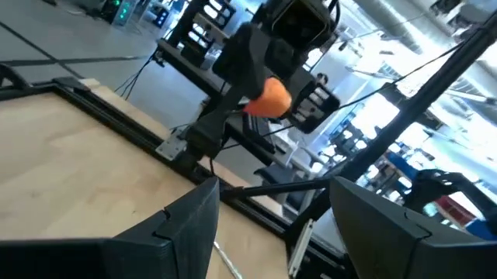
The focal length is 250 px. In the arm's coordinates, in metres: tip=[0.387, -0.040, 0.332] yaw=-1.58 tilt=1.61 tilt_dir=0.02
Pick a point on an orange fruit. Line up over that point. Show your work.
Orange fruit: at (269, 98)
Going straight down, the gripper lands: below the image
Gap right in the image ~ -0.013 m
Gap up in the image ~ 0.094 m
Image right, in the arm's axes = (cos(yaw), sin(yaw)) = (cos(-1.58), sin(-1.58)) = (-0.009, -1.000)
Image up, in the arm's axes = (-sin(yaw), cos(yaw)) = (1.000, -0.009)
Move = gap right * image right + gap up * image up = -0.013 * (-0.009, -1.000) + 0.094 * (1.000, -0.009) = (0.094, 0.012) m
Goal = tip + move = (0.387, -0.040) + (0.094, 0.012) = (0.481, -0.028) m
Distance to move = sqrt(0.094**2 + 0.012**2) = 0.095 m
Already lined up (within 0.02 m)? 0.095 >= 0.02, so no
